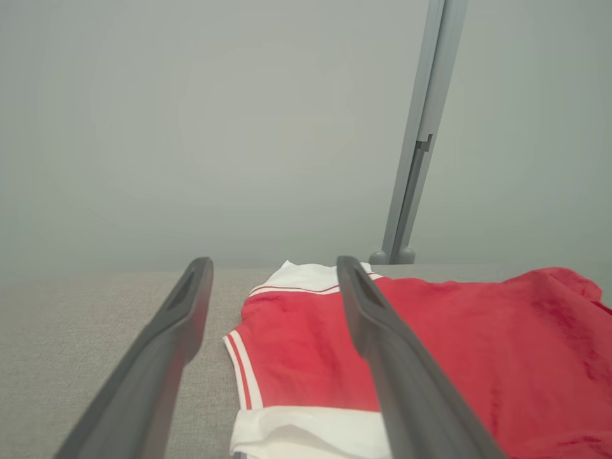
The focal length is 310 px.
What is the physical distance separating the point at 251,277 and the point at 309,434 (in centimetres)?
21.8

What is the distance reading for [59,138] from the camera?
51.4 cm

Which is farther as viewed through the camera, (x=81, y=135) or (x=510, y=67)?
(x=510, y=67)

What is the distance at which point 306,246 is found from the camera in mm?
705

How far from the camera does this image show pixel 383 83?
23.78 inches

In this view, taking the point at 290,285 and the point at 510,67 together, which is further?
the point at 510,67

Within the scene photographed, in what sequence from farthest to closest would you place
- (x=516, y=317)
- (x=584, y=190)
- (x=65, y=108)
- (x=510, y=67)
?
1. (x=584, y=190)
2. (x=510, y=67)
3. (x=65, y=108)
4. (x=516, y=317)

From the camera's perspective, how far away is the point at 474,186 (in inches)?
28.85

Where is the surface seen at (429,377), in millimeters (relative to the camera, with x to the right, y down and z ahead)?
(26, 31, 66)

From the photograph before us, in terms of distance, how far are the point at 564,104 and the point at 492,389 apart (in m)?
0.713

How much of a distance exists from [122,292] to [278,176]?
1.237 ft

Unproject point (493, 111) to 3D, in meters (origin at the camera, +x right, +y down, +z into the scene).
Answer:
(0.385, -0.242, 0.672)

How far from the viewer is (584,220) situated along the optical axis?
0.820m

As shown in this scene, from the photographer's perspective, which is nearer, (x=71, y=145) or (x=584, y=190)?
(x=71, y=145)

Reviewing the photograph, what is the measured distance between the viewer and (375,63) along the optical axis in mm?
587

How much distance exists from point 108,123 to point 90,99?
0.045 metres

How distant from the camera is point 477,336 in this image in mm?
301

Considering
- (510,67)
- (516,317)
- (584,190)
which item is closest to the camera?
(516,317)

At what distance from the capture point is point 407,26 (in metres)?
0.575

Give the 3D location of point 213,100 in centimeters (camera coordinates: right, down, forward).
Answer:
(-16.5, -23.0, 55.1)

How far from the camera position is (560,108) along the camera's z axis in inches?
27.14

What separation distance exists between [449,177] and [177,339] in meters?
0.744

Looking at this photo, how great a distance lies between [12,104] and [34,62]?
81mm
